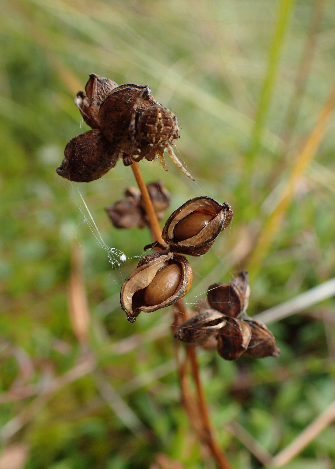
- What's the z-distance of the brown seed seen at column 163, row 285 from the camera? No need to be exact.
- 5 centimeters
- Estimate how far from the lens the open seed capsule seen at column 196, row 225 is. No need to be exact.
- 5 centimeters
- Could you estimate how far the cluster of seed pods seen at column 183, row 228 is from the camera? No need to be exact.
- 5 centimeters
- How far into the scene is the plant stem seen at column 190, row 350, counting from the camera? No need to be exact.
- 6 centimeters
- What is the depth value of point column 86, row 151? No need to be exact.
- 5 centimeters
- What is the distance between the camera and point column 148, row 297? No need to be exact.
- 5 centimeters
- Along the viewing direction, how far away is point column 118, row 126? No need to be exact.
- 5 centimeters
